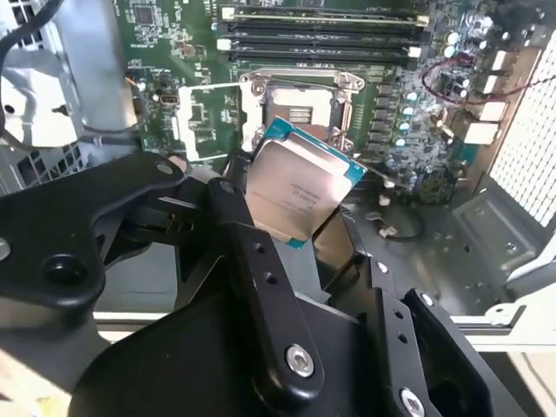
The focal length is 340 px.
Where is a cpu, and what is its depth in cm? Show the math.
Pixel: (300, 192)
Edge pixels: (252, 161), (333, 210)
Size in the image = sqrt((333 - 252)^2 + (210 - 161)^2) = 95 px
Actual size ≈ 4.2 cm
Distance = focal length * actual size / size in the image = 340 * 4.2 / 95 = 15.0 cm
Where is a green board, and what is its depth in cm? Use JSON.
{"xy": [175, 26], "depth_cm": 25.8}
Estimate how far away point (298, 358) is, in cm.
6.3
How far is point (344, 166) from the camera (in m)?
0.139
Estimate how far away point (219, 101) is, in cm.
29.1
